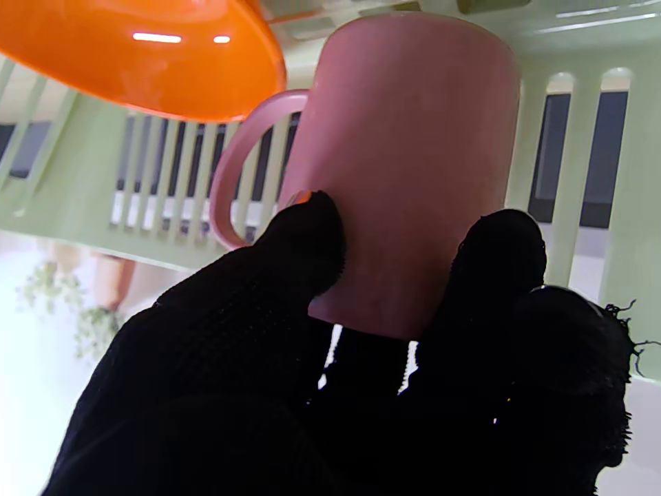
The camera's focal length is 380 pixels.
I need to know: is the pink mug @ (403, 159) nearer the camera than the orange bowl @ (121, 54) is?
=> Yes.
